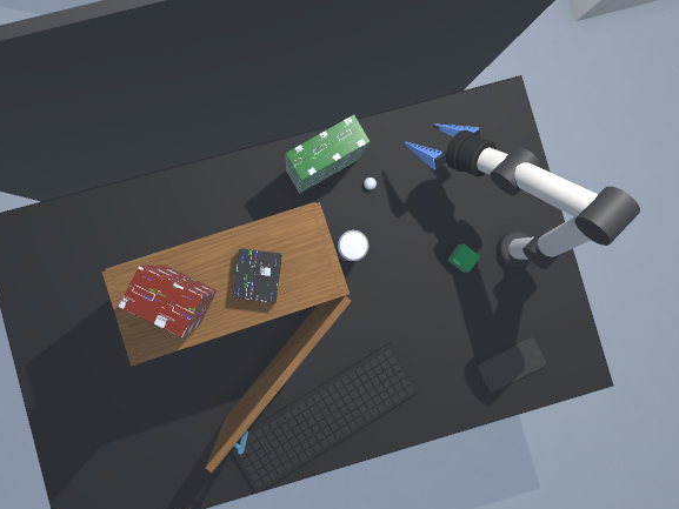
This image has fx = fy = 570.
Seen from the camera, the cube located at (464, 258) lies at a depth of 131cm.
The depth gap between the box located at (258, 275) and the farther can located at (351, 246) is 25cm.
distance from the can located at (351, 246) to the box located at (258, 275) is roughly 30cm
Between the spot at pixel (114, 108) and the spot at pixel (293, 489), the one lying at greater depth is the spot at pixel (293, 489).
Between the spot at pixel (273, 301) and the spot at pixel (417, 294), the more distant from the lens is the spot at pixel (417, 294).
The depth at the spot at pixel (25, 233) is 126cm.
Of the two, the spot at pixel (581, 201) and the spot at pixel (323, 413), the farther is the spot at pixel (323, 413).
